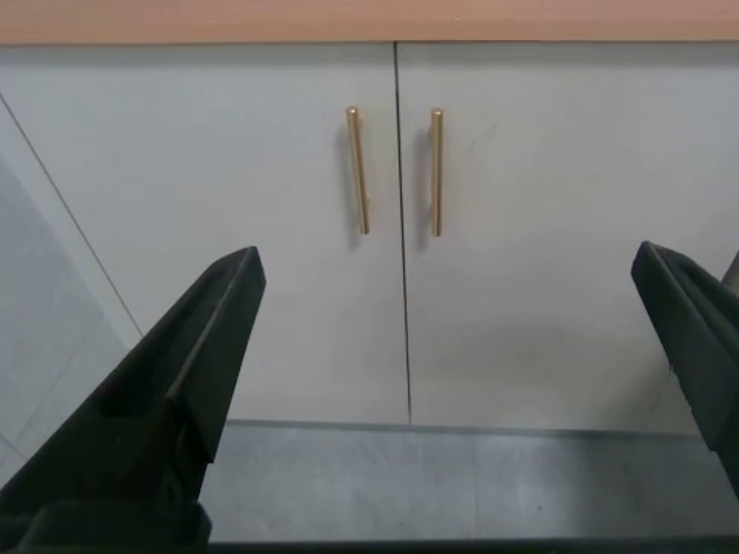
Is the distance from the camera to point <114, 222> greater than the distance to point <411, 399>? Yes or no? no
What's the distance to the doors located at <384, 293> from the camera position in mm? 658 mm
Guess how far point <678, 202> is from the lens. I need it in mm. 519 mm
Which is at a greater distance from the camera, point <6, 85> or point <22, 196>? point <22, 196>
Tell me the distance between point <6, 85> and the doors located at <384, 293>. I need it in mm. 452 mm
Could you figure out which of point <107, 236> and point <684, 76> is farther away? point <107, 236>
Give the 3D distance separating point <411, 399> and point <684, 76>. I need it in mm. 597 mm
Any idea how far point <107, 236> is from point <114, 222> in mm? 29 mm
